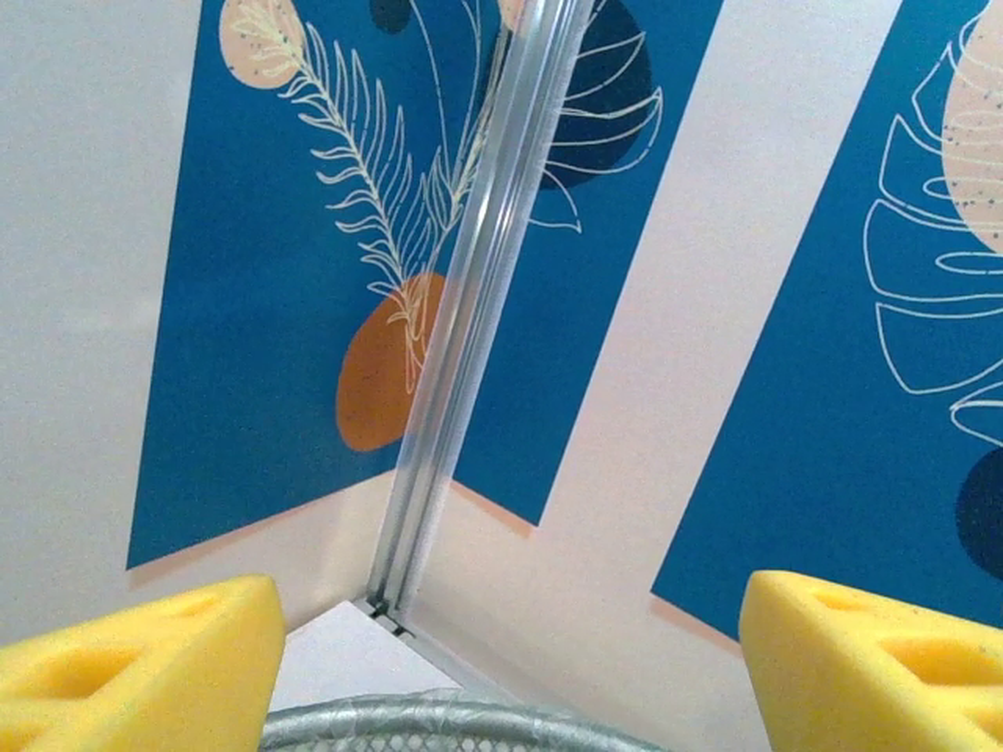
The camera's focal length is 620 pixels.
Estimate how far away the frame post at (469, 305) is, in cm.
53.6
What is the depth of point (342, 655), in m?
0.515
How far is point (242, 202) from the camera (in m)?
0.333
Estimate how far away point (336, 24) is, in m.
0.340
